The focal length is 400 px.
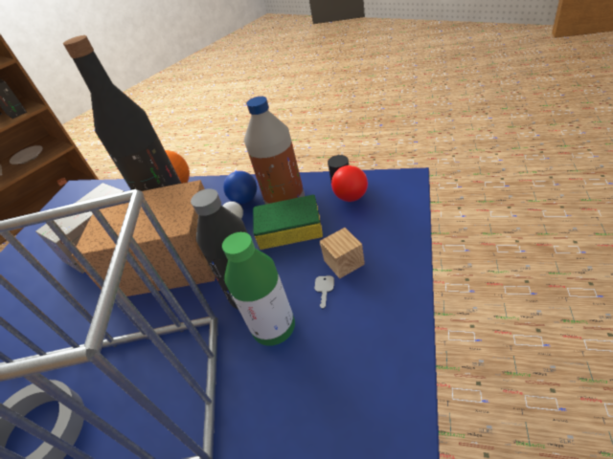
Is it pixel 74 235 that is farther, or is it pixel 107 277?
pixel 74 235

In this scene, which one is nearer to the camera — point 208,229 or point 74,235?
point 208,229

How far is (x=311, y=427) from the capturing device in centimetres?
40.5

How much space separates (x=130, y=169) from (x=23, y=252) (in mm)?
226

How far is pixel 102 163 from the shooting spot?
233.8 cm

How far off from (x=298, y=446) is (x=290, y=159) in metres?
0.386

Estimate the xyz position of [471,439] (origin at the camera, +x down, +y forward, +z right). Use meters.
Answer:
(0.507, 0.966, 0.399)

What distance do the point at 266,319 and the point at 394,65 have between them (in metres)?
2.475

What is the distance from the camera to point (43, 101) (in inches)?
73.54

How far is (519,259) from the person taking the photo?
1.312 meters

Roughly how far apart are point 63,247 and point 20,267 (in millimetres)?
150

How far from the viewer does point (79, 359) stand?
24.8cm

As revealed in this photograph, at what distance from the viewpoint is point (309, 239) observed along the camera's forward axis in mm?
597

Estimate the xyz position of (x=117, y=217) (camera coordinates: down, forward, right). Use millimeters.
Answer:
(-17, 564, -267)

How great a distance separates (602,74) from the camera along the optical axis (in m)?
2.025

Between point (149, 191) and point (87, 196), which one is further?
point (87, 196)

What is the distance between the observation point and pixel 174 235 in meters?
0.512
